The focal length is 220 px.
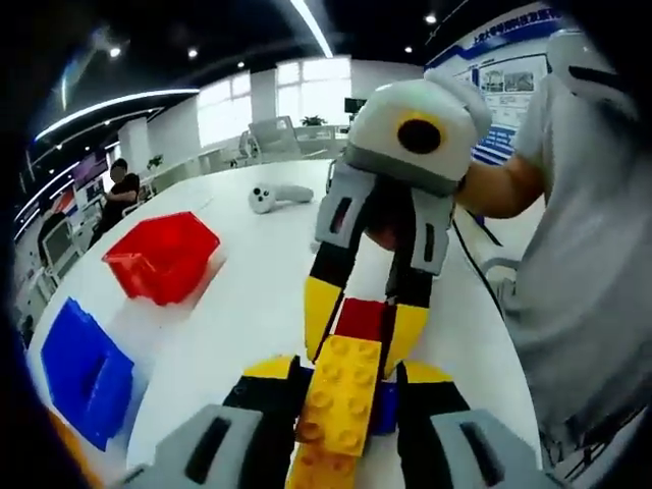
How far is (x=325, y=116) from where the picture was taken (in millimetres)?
3929

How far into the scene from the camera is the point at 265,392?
0.075 meters

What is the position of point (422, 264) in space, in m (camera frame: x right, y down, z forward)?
(0.049, 0.001, 0.124)

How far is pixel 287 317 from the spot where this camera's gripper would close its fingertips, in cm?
9.1

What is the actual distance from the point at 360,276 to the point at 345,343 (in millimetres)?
138

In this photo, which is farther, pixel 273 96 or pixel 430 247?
pixel 273 96

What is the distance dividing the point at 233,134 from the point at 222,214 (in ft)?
16.294

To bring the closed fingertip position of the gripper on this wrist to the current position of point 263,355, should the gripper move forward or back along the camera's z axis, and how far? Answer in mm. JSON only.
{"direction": "forward", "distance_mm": 42}

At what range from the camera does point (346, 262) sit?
12.2 centimetres

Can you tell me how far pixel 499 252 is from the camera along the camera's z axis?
1.358 feet

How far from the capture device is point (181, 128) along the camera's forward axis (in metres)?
3.393

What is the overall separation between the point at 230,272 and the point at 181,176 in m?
4.196

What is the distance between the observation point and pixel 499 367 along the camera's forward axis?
13.9 centimetres

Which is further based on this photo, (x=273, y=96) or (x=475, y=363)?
(x=273, y=96)

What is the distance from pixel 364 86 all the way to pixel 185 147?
4.462 metres

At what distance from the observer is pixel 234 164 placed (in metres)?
3.567

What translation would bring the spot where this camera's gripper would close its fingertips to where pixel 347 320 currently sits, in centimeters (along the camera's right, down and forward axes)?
(0.7, -1.1, 2.0)

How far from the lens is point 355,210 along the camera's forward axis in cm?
13.1

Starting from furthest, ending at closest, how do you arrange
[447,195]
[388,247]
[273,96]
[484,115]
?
[273,96] → [388,247] → [447,195] → [484,115]

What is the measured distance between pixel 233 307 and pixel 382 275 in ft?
0.565

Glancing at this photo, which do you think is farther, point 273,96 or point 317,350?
point 273,96

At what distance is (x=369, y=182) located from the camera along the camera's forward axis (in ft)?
0.446

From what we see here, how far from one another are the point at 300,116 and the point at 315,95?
24.14 inches

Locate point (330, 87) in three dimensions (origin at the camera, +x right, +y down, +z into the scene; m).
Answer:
(-0.240, -3.827, 3.518)

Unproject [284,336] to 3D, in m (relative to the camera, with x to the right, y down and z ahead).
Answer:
(-0.052, 0.067, 0.183)

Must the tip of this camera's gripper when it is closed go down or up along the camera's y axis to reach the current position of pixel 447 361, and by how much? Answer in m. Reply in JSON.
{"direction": "down", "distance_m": 0.034}

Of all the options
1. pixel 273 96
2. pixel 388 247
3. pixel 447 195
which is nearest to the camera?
pixel 447 195
